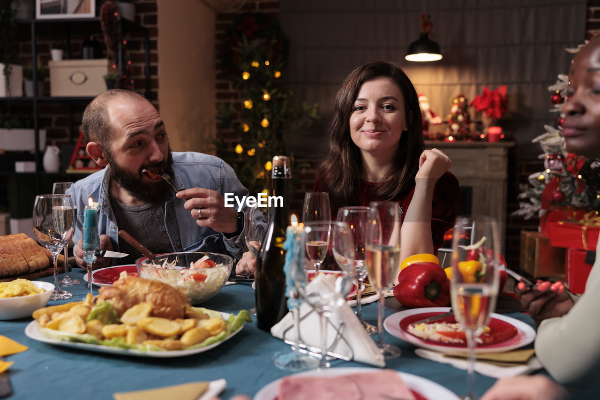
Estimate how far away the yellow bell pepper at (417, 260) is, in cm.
129.1
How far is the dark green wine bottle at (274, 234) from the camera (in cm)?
97.8
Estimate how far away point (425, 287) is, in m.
1.12
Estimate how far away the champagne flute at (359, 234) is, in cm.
92.2
